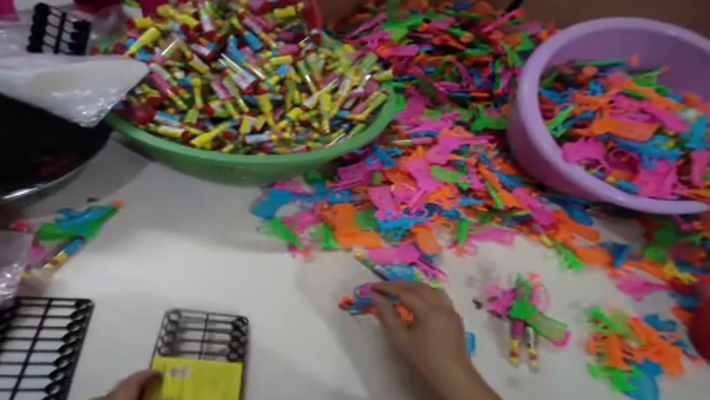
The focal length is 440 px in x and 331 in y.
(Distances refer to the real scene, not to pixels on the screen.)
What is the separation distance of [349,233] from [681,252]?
468 millimetres

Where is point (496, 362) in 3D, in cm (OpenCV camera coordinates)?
(14.5, 22.8, 48.1)

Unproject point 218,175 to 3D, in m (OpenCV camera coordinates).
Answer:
(-0.155, -0.037, 0.479)

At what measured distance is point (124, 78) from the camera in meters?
0.378

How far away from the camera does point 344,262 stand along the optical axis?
513 mm

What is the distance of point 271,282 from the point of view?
477 millimetres

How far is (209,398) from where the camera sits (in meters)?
0.353

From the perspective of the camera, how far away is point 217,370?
372mm

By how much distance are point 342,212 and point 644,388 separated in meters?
0.400

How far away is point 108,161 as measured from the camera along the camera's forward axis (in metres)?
0.508

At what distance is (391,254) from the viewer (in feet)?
1.754

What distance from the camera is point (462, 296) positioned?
1.741 feet

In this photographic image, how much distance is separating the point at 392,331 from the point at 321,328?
0.322 ft

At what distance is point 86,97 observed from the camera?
35.5 cm

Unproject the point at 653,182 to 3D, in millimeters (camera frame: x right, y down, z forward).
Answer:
(339, -24, 571)
